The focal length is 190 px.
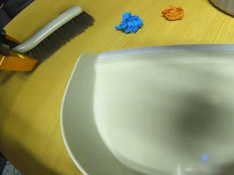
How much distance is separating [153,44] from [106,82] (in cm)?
13.7

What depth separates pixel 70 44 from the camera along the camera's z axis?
360 mm

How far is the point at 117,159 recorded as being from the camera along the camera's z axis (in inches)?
6.18

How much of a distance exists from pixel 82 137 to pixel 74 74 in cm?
6.9

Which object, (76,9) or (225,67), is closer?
(225,67)

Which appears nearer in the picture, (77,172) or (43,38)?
(77,172)

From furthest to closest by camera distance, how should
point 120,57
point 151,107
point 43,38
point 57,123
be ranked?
point 43,38, point 57,123, point 120,57, point 151,107

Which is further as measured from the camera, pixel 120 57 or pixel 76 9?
pixel 76 9

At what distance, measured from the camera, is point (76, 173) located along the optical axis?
226 millimetres

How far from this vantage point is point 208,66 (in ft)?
0.508

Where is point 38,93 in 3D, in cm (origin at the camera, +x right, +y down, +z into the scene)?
(-15.0, 0.8, 32.4)

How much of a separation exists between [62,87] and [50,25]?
134 mm

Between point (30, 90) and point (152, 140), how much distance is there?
27.5cm

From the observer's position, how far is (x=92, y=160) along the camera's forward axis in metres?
0.140

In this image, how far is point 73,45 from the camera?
354 mm

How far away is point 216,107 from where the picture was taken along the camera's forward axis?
14.5 centimetres

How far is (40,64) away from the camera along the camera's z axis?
0.364m

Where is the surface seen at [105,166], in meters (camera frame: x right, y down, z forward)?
(-0.013, 0.071, 0.141)

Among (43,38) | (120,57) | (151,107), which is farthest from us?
(43,38)

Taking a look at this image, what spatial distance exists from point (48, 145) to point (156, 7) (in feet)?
1.122

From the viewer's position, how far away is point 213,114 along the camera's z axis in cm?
14.4

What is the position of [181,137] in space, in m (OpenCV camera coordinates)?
(0.054, 0.049, 0.148)

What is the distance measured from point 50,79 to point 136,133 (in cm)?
22.7
